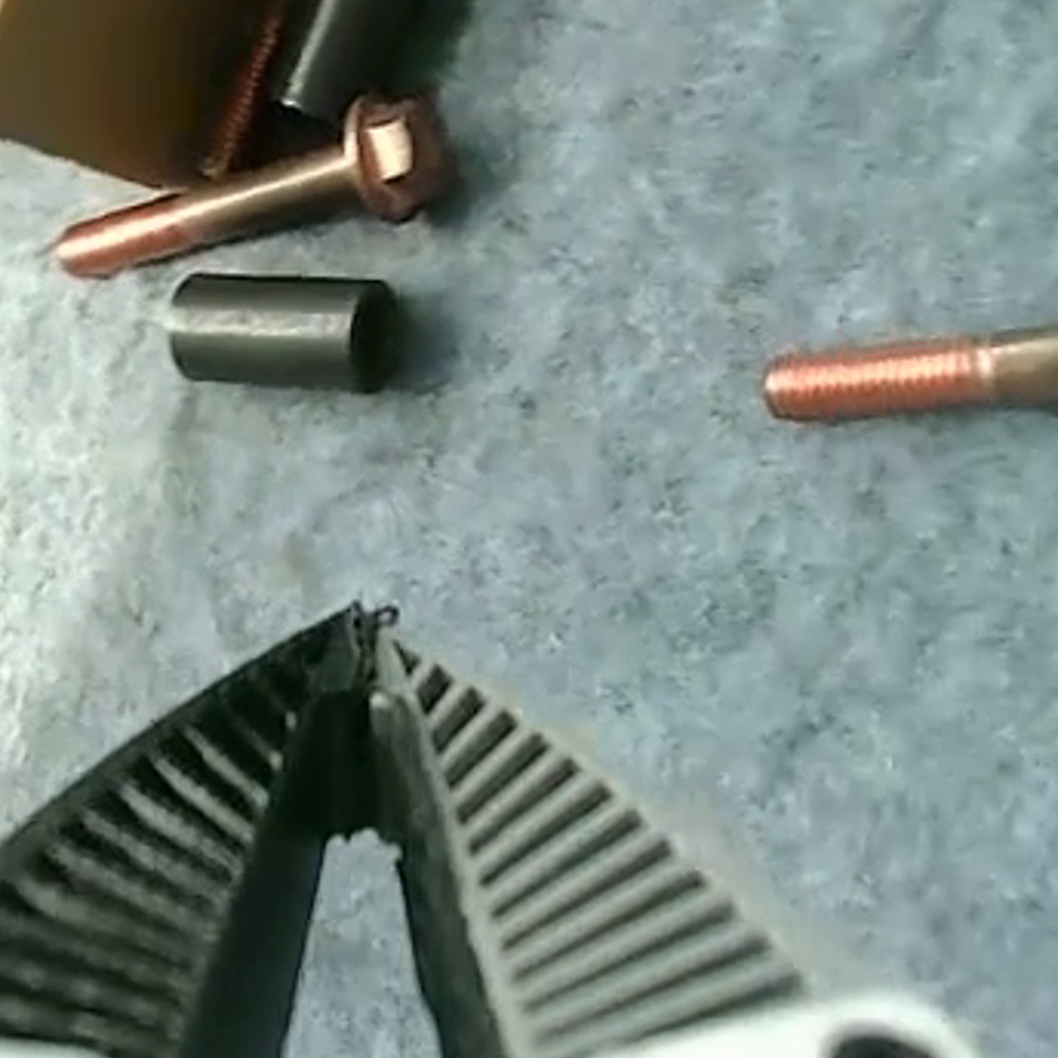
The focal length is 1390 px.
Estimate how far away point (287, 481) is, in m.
0.230
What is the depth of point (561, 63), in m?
0.214
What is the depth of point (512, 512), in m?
0.213
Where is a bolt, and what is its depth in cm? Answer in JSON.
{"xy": [262, 204], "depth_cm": 22.4}
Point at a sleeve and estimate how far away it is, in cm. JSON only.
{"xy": [281, 336], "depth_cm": 21.4}
